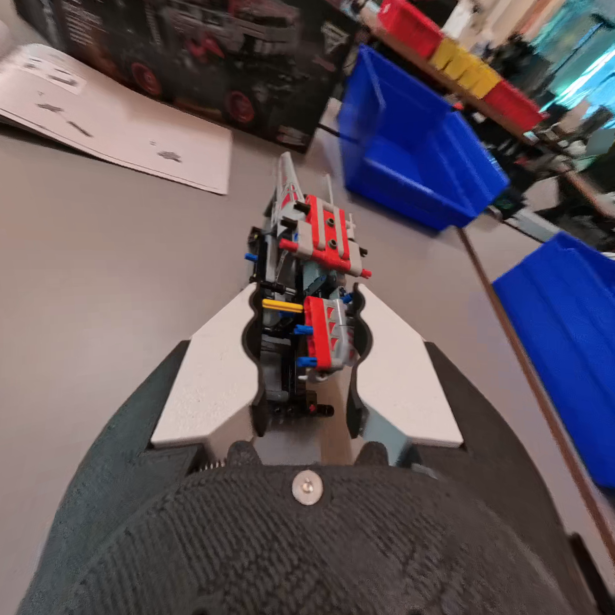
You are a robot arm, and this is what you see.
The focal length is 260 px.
Checking: how far is point (564, 220) from my camera right now?
(a) 59.2 inches
(b) 260.1 inches
(c) 124.1 inches
(c)

Checking: how far is point (595, 204) from my camera right now?
(a) 85.4 inches
(b) 53.4 inches
(c) 136.3 inches
(a)

Checking: how far is point (454, 58) from my camera right now?
(a) 24.3 inches
(b) 11.4 inches
(c) 52.1 inches
(c)

Checking: how far is point (65, 403) from my camera right now?
(a) 3.0 inches
(b) 8.8 inches
(c) 5.1 inches
(c)

Checking: how far is point (280, 201) from my camera right now?
(a) 6.5 inches
(b) 3.5 inches
(a)

Checking: how far is point (386, 261) from my camera right now?
(a) 22.1 inches
(b) 12.5 inches
(b)

What is the distance between the camera and point (502, 571)?
(a) 3.2 inches
(b) 1.6 inches
(b)

